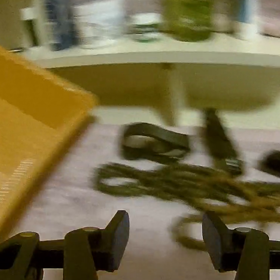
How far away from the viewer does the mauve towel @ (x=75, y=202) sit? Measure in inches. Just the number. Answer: 10.3
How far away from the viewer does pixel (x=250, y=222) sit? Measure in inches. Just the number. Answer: 8.2
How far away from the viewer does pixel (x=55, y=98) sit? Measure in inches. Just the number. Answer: 14.0
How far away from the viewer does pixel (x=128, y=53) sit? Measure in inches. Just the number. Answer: 12.3
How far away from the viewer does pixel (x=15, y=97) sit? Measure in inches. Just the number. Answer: 14.5
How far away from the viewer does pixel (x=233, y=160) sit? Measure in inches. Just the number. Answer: 9.9
